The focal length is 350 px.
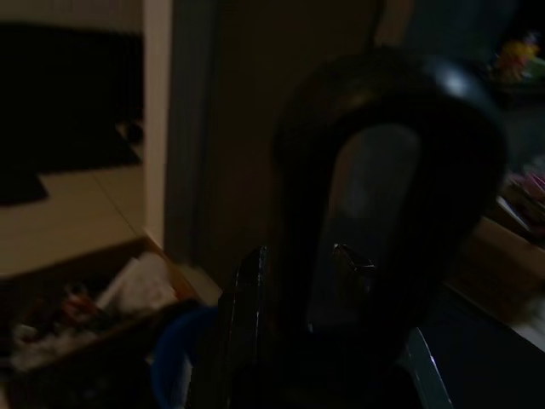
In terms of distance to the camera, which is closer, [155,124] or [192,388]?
[192,388]

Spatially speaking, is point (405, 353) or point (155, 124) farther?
point (155, 124)

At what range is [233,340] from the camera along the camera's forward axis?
6.6 cm

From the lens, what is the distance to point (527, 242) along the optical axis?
1205mm

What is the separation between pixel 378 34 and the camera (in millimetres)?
578

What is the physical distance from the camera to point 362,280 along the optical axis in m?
0.083

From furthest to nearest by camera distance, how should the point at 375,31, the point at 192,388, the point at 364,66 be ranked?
the point at 375,31
the point at 192,388
the point at 364,66

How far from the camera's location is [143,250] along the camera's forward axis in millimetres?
1049

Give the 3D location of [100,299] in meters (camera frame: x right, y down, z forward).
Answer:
(-0.464, 0.256, 0.929)

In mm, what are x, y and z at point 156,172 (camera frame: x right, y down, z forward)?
(-348, -91, 1032)

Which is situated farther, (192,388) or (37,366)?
(37,366)

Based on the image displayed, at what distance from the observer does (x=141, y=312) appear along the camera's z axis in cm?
93.5

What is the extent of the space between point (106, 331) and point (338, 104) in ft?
3.161

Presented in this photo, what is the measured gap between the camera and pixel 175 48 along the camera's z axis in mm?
848

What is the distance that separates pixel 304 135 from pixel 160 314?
909mm

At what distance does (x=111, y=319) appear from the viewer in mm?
892

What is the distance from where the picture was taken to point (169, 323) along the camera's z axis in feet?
2.872

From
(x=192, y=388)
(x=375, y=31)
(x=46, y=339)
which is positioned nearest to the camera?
(x=192, y=388)

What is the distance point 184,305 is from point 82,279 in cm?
32.0

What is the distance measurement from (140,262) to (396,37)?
830 millimetres

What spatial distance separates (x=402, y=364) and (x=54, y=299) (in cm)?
106.1

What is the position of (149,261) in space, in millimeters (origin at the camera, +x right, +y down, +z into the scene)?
(-351, 163, 984)

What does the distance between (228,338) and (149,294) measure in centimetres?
97.2
